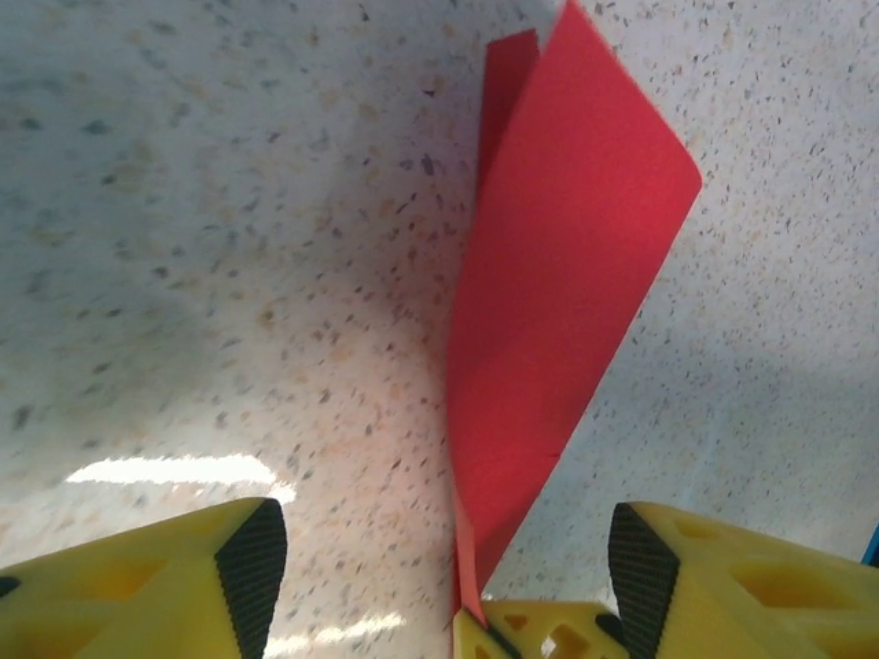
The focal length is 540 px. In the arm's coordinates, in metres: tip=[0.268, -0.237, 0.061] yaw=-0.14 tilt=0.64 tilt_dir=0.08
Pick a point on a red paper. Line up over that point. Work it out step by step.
Red paper: pixel (591, 184)
Where the gripper would land: (327, 412)
Gap right in the image ≈ 0.084 m
Gap up in the image ≈ 0.050 m
Image right, in the arm's axes = (cos(yaw), sin(yaw)) = (cos(-0.14), sin(-0.14)) = (0.990, -0.140)
Image up, in the arm's axes = (-sin(yaw), cos(yaw)) = (0.140, 0.990)
Move = gap right · image right + gap up · image up = 0.084 · (0.990, -0.140) + 0.050 · (0.140, 0.990) = (0.090, 0.038) m
Goal = tip + move = (0.268, -0.237) + (0.090, 0.038) = (0.358, -0.199) m
Distance to move = √(0.090² + 0.038²) = 0.098 m
Lined up before moving (within 0.02 m)? 0.098 ≥ 0.02, so no
